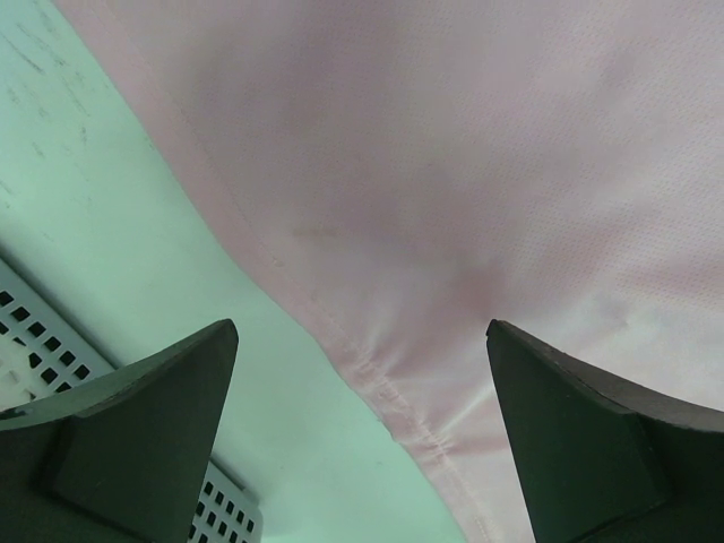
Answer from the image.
If you kept only the pixel columns with index below width / 2, would the part of the white slotted basket at pixel (49, 361) still be visible? Yes.
After spinning the image half a turn, is the white slotted basket at pixel (49, 361) on the right-hand side? Yes.
